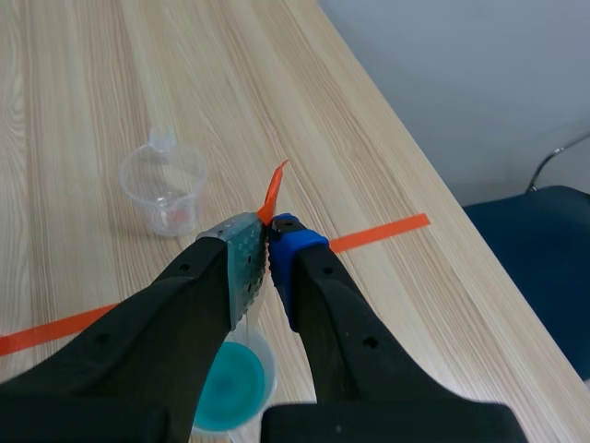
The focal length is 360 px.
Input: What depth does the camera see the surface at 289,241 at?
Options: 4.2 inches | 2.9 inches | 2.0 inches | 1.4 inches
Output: 4.2 inches
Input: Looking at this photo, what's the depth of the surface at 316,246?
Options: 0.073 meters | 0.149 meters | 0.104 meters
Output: 0.104 meters
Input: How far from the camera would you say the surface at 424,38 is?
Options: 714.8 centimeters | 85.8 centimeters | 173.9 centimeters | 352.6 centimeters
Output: 85.8 centimeters
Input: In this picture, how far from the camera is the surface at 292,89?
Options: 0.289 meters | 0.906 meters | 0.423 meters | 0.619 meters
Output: 0.619 meters
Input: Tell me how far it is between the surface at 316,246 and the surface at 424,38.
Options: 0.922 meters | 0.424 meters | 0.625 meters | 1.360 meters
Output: 0.922 meters
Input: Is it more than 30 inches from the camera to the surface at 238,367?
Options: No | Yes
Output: No
